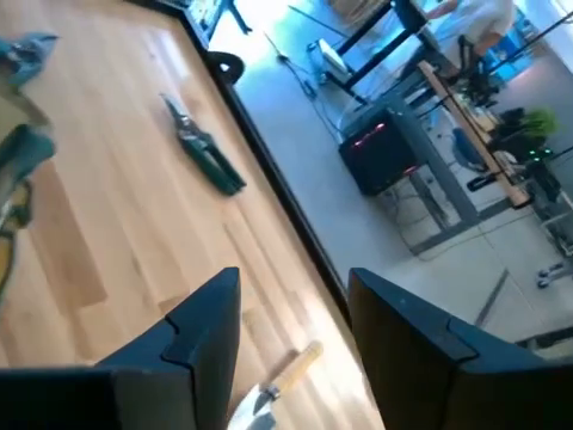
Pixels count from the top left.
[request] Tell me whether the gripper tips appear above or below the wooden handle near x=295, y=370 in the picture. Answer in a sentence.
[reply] In the picture, the gripper tips are above the wooden handle near x=295, y=370.
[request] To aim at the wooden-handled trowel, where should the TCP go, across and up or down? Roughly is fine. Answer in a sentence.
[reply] Move 2 centimeters left and 26 centimeters down to align with the wooden-handled trowel.
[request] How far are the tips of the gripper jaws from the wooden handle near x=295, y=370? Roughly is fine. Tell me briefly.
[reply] 38 centimeters away.
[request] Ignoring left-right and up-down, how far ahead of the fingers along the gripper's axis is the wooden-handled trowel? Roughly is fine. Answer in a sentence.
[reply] That'd be 19 centimeters.
